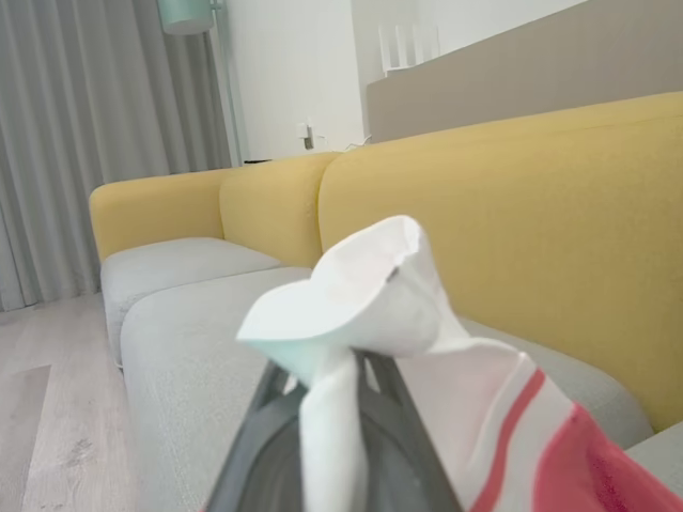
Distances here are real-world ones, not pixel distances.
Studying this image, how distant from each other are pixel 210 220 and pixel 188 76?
128.2cm

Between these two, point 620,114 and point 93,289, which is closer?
point 620,114

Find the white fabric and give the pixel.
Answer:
(356,304)

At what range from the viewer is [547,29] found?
1.12 meters

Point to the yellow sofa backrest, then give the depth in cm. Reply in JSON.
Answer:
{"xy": [584, 229], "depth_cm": 73.4}

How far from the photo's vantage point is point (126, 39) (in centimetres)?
318.1

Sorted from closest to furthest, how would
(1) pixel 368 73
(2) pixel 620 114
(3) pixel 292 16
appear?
(2) pixel 620 114
(1) pixel 368 73
(3) pixel 292 16

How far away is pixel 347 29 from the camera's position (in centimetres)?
183.6

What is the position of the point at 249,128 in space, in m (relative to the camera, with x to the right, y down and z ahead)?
(-0.521, -0.718, 2.992)

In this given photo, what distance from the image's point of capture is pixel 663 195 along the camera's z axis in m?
0.64

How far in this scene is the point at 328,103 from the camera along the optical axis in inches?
80.61

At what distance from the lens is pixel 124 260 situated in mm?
2056

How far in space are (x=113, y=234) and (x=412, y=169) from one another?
1834 millimetres

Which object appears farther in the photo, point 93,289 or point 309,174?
point 93,289

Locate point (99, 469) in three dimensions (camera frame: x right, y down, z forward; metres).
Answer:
(-0.559, 0.495, 1.161)

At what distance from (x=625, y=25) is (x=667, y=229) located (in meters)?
0.52

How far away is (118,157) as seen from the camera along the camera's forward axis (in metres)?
3.20

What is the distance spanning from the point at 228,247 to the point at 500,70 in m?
1.22

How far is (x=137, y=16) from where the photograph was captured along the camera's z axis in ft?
10.50
